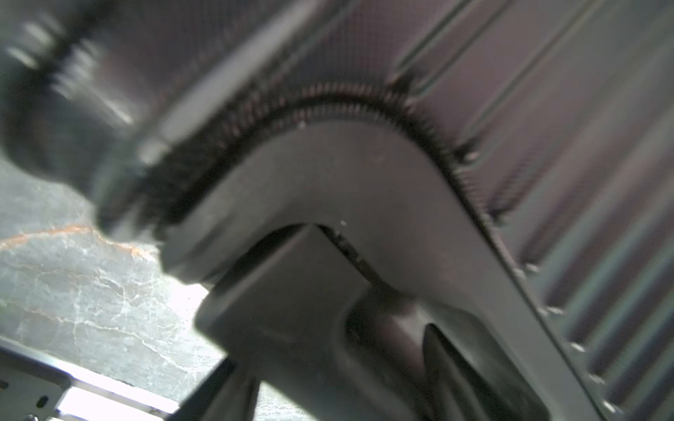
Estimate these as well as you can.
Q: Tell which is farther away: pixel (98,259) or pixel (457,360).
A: Of pixel (98,259) and pixel (457,360), the camera is farther from pixel (98,259).
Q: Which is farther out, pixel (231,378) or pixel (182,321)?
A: From the camera's viewpoint, the farther of pixel (231,378) and pixel (182,321) is pixel (182,321).
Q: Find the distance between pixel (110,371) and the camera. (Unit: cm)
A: Looking through the camera, pixel (110,371) is about 22.0 centimetres away.
